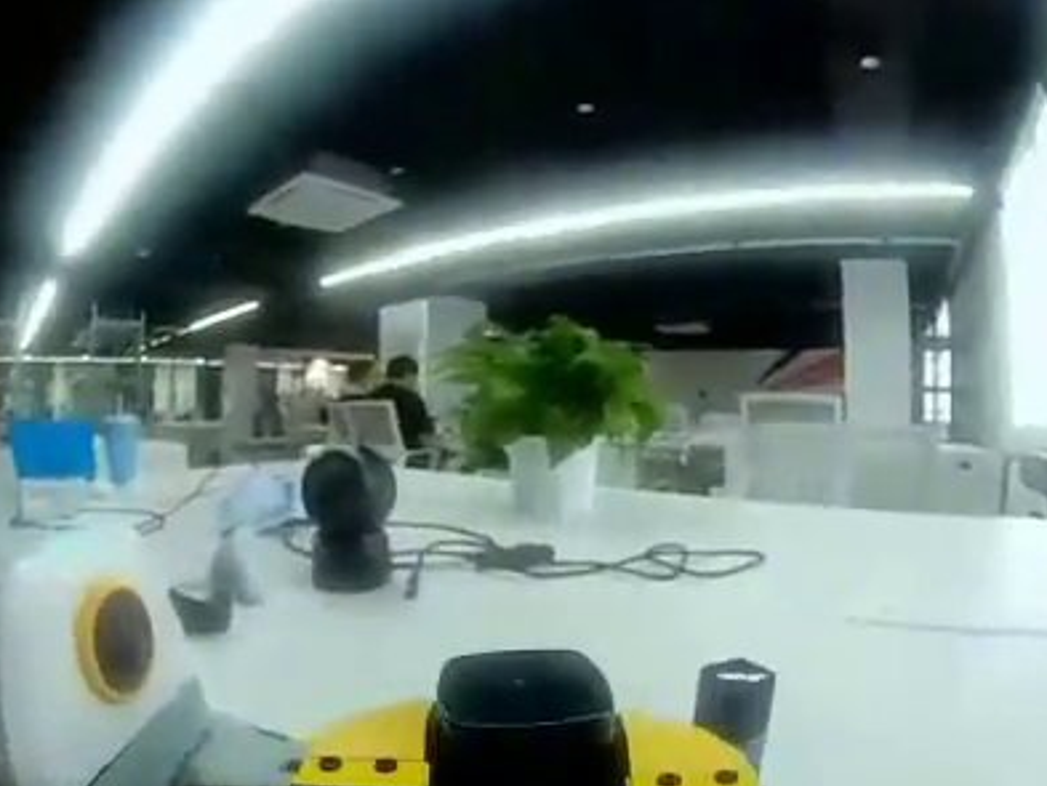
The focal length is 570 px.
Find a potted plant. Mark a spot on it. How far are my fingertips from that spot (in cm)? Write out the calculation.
Where the fingertips would meet: pixel (597, 671), depth ≈ 12.8 cm
Potted plant: pixel (558, 390), depth ≈ 81.1 cm
Ahead = object depth - fingertip depth = 81.1 - 12.8 = 68.3 cm
Right of the fingertips ≈ -0.1 cm
Down from the fingertips ≈ -12.9 cm
Distance = √(ahead² + right² + down²) = √(68.3² + (-0.1)² + (-12.9)²) = 69.5 cm
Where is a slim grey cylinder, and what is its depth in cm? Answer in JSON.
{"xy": [733, 688], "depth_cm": 17.9}
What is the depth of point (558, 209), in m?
3.92
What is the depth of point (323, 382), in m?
5.00
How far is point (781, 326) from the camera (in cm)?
502.7
